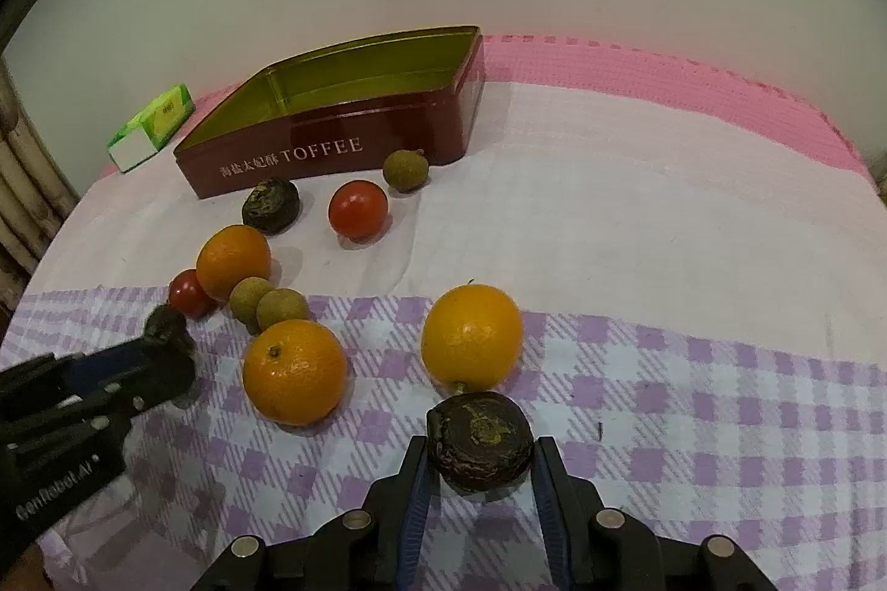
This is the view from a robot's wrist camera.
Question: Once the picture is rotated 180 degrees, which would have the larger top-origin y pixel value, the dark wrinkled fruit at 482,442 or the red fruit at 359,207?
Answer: the red fruit

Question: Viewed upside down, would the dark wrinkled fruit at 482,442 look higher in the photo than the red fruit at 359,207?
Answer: yes

